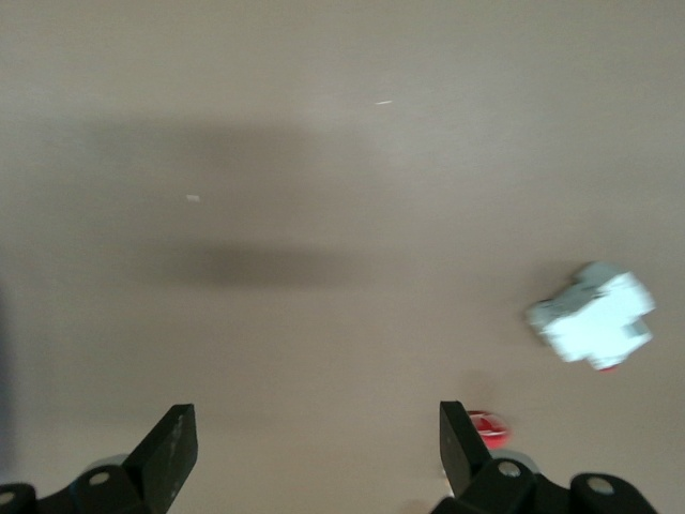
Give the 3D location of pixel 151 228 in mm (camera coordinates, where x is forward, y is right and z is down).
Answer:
(335, -157, -24)

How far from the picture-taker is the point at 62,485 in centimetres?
39.9

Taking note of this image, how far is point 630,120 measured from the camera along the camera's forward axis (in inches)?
12.74

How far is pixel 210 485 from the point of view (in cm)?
40.6

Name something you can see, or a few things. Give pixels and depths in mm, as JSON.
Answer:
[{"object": "pale block", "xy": [593, 315], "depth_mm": 331}]

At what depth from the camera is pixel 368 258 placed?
1.140 feet

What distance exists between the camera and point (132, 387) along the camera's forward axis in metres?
0.373

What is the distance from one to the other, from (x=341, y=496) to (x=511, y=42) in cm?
43.4

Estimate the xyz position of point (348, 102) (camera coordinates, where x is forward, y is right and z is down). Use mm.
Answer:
(314, 3, -119)

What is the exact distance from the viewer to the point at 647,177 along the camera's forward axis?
336 millimetres

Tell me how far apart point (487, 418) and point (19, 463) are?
0.445m

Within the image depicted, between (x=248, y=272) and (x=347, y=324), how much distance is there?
0.315 feet

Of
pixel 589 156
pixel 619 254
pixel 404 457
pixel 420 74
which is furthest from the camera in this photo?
pixel 404 457

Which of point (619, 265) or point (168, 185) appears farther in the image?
point (619, 265)

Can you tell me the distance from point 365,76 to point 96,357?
32.9cm

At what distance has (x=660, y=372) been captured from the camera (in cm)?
38.7

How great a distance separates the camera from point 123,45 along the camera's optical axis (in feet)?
0.979

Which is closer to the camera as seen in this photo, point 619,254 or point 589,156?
point 589,156
